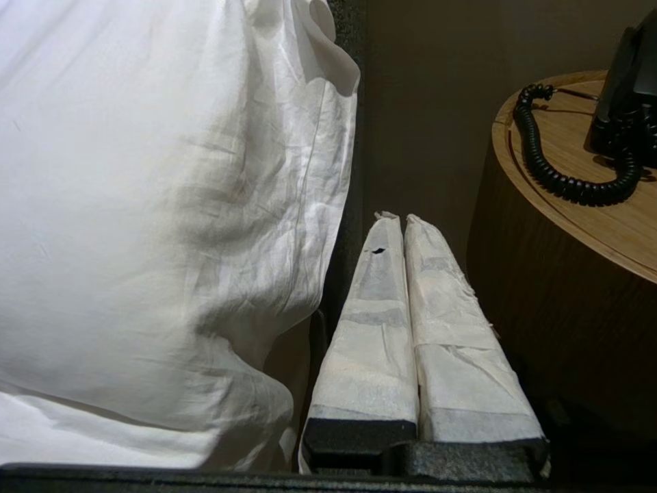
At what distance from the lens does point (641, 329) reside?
0.960 ft

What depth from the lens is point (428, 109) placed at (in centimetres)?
68.7

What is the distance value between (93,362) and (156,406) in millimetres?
38

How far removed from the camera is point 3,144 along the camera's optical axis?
26.4 cm

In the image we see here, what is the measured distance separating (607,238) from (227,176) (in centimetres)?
26.4

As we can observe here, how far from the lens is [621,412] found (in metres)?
0.349

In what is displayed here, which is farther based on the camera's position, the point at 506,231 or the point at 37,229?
the point at 506,231

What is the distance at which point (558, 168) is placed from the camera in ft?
1.232

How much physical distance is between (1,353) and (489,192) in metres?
0.368

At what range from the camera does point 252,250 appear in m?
0.296

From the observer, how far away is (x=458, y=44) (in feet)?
2.015

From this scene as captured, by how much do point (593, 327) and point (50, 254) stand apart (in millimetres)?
354

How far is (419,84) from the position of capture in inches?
26.07

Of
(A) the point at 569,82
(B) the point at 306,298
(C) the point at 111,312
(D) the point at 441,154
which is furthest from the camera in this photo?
(D) the point at 441,154

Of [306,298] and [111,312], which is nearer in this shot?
[111,312]

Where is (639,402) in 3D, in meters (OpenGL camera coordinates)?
(0.245, -0.123, -0.332)

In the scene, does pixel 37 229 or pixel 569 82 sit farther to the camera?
pixel 569 82

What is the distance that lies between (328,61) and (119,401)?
279 mm

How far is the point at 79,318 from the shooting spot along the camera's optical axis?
0.231m

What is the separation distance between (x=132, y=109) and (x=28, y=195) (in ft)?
0.251

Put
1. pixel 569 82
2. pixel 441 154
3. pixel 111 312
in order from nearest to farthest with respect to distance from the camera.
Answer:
pixel 111 312
pixel 569 82
pixel 441 154

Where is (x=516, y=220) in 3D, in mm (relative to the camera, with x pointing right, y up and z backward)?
(155, 21, -356)

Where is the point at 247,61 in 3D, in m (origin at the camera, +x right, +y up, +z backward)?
(-0.056, 0.130, -0.322)
